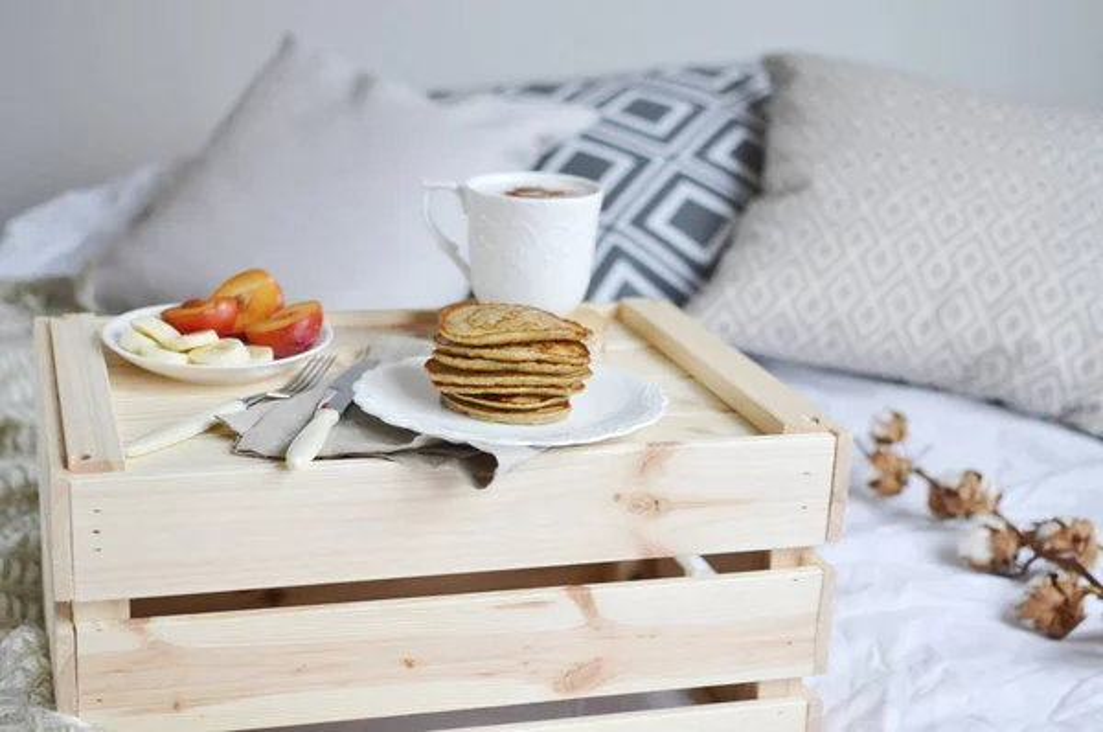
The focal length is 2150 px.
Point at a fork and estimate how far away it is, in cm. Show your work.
Location: (228, 409)
Opposite edges: (125, 455), (335, 359)
Size in pixels = sqrt((335 - 125)^2 + (455 - 359)^2) = 231 px
True size: about 14.1 cm
Distance from the camera = focal length * true size / size in pixels = 2150 * 14.1 / 231 = 131.2 cm
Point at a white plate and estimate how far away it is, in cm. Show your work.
Location: (581, 423)
Opposite edges: (357, 401), (659, 412)
Size in pixels = sqrt((659 - 357)^2 + (412 - 401)^2) = 302 px
True size: about 19.1 cm
Distance from the camera = focal length * true size / size in pixels = 2150 * 19.1 / 302 = 136.0 cm
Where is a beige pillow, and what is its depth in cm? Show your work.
Location: (324, 190)
Opposite edges: (96, 263), (592, 113)
Size in pixels = sqrt((592 - 96)^2 + (263 - 113)^2) = 518 px
True size: about 48.6 cm
Distance from the camera = focal length * true size / size in pixels = 2150 * 48.6 / 518 = 201.7 cm
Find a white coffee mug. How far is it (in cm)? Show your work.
Location: (524, 236)
Opposite edges: (423, 205), (592, 258)
Size in pixels = sqrt((592 - 423)^2 + (258 - 205)^2) = 177 px
True size: about 12.4 cm
Distance from the camera = focal length * true size / size in pixels = 2150 * 12.4 / 177 = 150.6 cm
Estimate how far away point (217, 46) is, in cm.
252.2
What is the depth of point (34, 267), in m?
2.14
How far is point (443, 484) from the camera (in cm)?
129.5
